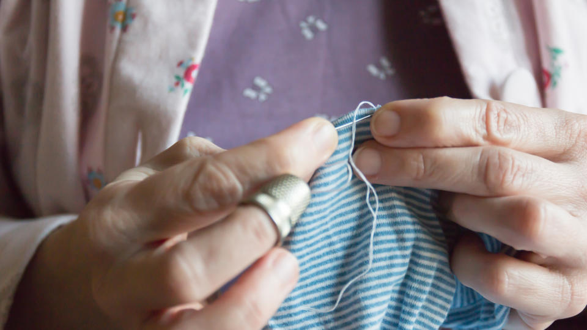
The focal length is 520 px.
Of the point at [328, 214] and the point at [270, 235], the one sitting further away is the point at [328, 214].
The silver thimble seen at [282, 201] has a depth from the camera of 158 millimetres.
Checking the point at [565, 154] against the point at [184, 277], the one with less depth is the point at [184, 277].
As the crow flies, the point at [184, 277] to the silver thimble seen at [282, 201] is 37 millimetres.
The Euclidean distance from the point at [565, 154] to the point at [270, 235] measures 138 millimetres.
